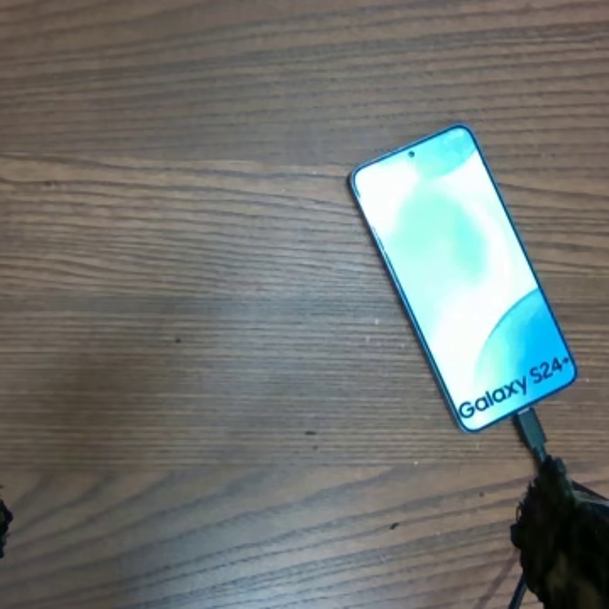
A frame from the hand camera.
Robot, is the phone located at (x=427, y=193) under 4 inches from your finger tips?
Nope
